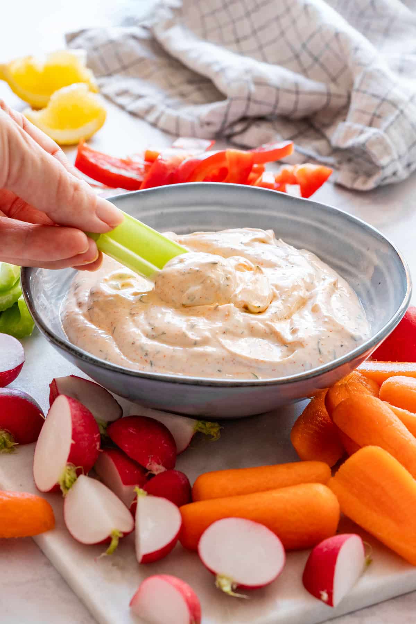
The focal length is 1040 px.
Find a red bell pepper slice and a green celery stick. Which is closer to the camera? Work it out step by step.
Red bell pepper slice: pixel (110, 168), depth ≈ 56.2 cm
Green celery stick: pixel (138, 246), depth ≈ 40.0 cm
Depths: 40.0 < 56.2
Closer: green celery stick
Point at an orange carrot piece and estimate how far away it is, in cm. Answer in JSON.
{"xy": [273, 511], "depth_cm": 34.0}
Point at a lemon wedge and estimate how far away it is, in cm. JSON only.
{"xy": [70, 115], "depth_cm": 61.7}
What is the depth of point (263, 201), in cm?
45.5
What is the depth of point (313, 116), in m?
0.65
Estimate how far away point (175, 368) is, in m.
0.37
